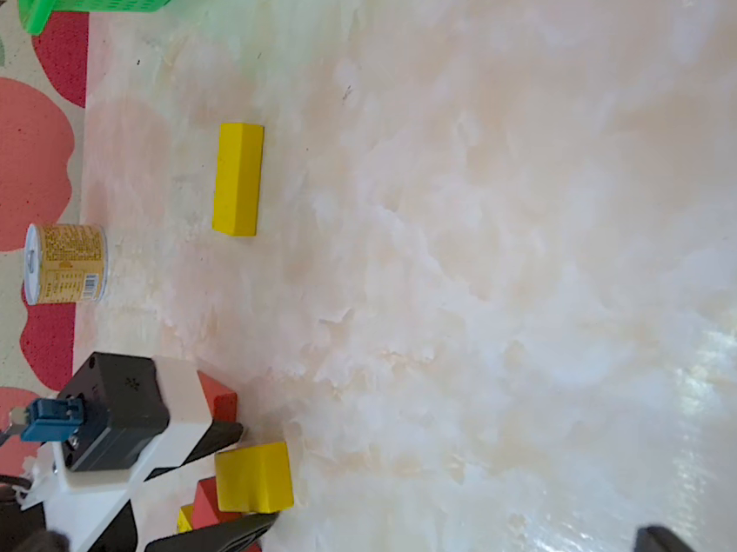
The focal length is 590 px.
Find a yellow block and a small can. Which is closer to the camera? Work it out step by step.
Yellow block: pixel (244, 136), depth ≈ 33.5 cm
Small can: pixel (63, 248), depth ≈ 57.1 cm
Comparison: 33.5 < 57.1
Answer: yellow block
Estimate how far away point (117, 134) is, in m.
0.58
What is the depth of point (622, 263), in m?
0.17
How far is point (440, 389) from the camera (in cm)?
22.2
